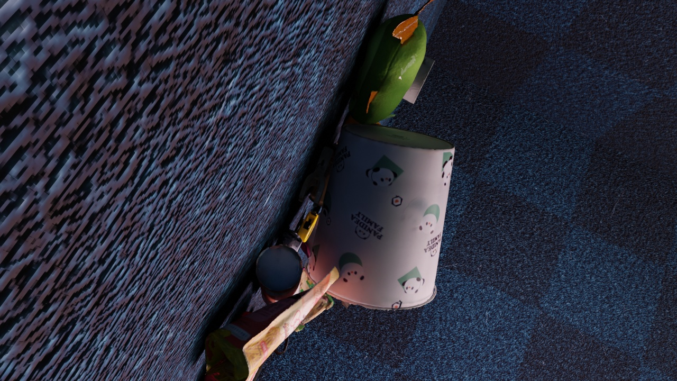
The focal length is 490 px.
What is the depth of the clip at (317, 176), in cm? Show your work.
Edges: (325, 146), (303, 200)
Real size parallel to the image plane ≈ 9.7 cm
Size in the image = √((325 - 303)² + (200 - 146)²) = 58 px
Distance from the camera = focal length × real size / size in the image = 490 × 9.7 / 58 = 81.9 cm
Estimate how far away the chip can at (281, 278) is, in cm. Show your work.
Edges: (276, 245), (276, 301)
Real size parallel to the image plane ≈ 9.2 cm
Size in the image = 301 - 245 = 56 px
Distance from the camera = focal length × real size / size in the image = 490 × 9.2 / 56 = 80.5 cm
